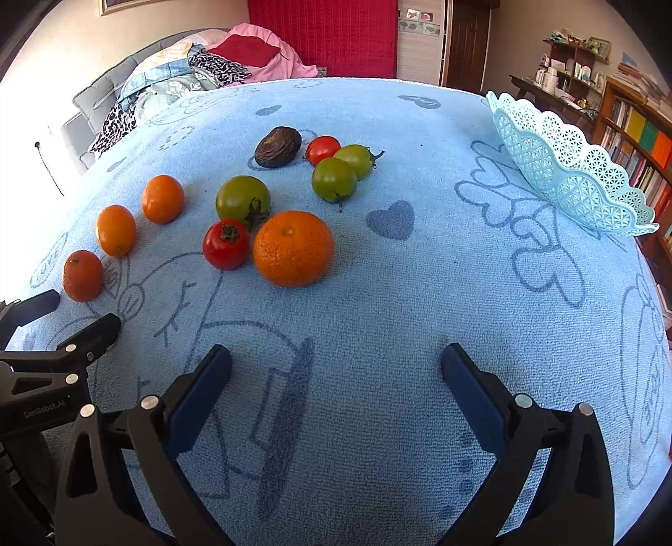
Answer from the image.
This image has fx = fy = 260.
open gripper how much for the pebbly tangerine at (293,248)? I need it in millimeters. 38 mm
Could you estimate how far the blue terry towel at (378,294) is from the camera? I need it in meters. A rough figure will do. 0.13 m
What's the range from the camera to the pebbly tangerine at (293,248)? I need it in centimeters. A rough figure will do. 11 cm
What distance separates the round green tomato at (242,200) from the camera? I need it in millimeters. 139 mm
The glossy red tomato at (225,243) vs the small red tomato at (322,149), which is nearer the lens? The glossy red tomato
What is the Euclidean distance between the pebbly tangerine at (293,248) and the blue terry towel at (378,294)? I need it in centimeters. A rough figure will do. 5 cm
